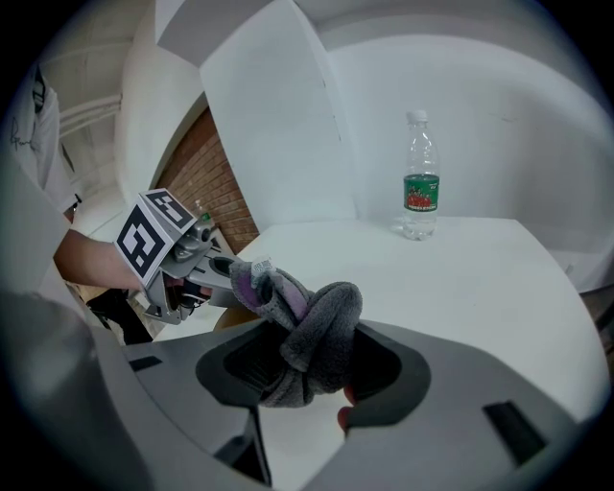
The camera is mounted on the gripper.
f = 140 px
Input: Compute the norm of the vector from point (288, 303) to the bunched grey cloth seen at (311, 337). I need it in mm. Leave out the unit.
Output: 25
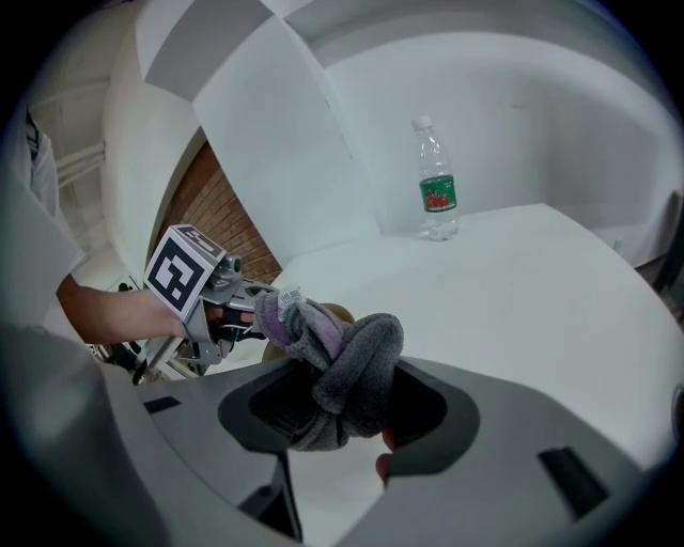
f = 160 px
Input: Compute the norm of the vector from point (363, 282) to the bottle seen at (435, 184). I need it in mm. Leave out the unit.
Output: 213
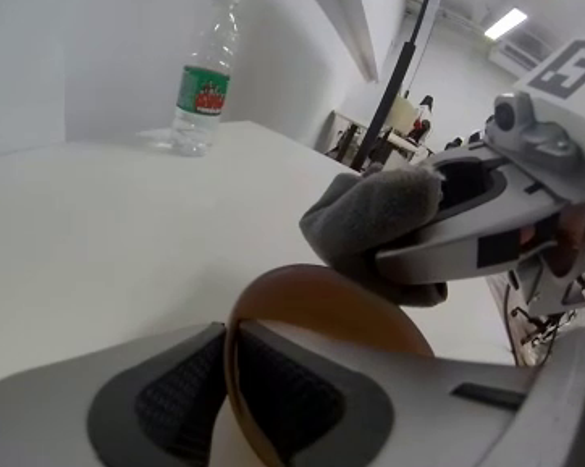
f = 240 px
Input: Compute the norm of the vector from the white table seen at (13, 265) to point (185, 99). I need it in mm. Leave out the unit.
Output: 262
